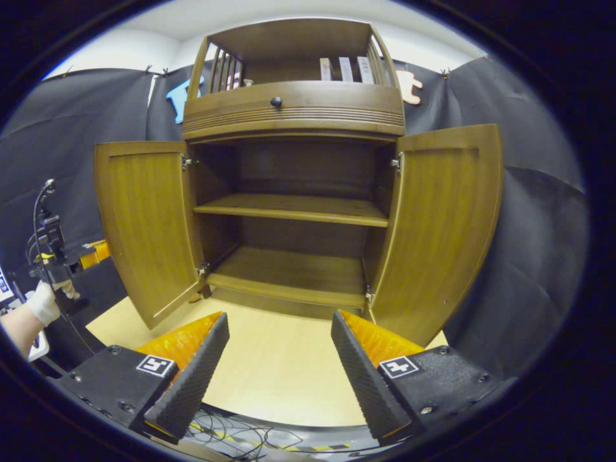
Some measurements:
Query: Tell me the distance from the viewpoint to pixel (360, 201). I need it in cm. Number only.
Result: 67.2
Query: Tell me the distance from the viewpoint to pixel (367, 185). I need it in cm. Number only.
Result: 75.1
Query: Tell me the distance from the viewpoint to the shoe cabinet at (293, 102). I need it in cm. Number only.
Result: 37.6
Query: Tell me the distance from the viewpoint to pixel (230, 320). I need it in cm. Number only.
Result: 55.7
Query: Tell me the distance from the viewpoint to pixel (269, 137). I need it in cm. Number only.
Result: 45.5
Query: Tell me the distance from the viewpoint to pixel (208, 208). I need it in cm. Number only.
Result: 50.2
